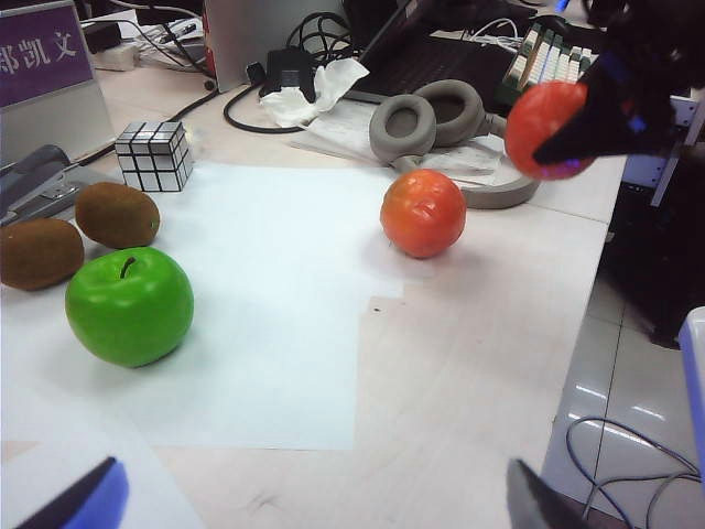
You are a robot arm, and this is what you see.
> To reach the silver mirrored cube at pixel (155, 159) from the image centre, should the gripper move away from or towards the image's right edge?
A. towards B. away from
B
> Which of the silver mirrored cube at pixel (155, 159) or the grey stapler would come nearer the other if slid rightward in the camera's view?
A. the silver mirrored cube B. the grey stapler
B
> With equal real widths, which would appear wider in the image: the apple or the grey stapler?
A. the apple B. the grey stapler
A
